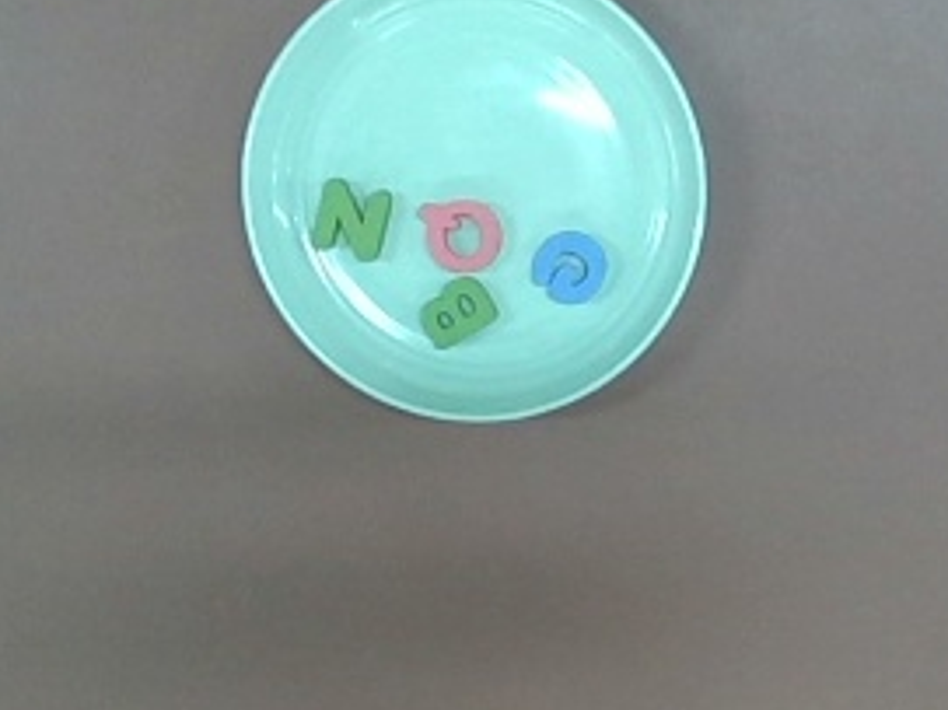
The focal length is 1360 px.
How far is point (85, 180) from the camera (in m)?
0.606
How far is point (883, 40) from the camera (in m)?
0.587
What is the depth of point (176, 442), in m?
0.625
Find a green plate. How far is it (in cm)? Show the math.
Position in the image: (474, 155)
Edge pixels: (270, 289), (679, 85)
Size in the image = √((679 − 270)² + (289 − 85)²) = 457 px
Actual size ≈ 19.8 cm
Distance from the camera = focal length × actual size ÷ size in the image = 1360 × 19.8 ÷ 457 = 58.9 cm
